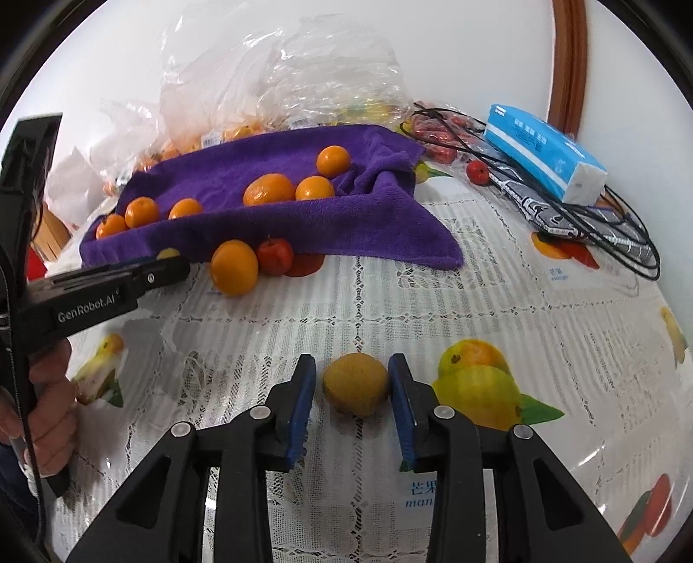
Estimate the camera's range to the desk at (433,303). Tell me briefly.

Looks like 14.9 centimetres.

How far does the surface at (389,238) lie from the point of view of this shot? Tell me briefly.

About 16.7 centimetres from the camera.

Is the surface at (377,127) further away from the camera than the surface at (126,328)? Reply YES or NO.

YES

In terms of depth, which comes first from the camera: the surface at (250,388) or the surface at (417,265)? Tell me briefly.

The surface at (250,388), it seems.

Tell me how far into the scene the surface at (440,254) sits, measured from the camera. Tell me briefly.

Around 16.7 centimetres.

